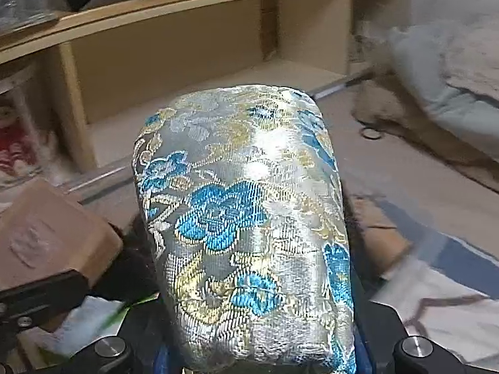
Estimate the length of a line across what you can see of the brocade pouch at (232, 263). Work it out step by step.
True size ≈ 4.3 cm
Endpoints: (157, 277), (348, 244)
Size in the image = √((348 − 157)² + (277 − 244)²) = 194 px
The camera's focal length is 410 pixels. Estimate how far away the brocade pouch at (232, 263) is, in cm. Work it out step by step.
Depth = focal length × true size / size in the image = 410 × 4.3 / 194 = 9.1 cm
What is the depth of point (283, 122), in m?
0.119
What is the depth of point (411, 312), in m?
0.465
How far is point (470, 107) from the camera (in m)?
0.688
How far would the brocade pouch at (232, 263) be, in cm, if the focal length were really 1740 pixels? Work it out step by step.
Depth = focal length × true size / size in the image = 1740 × 4.3 / 194 = 38.6 cm
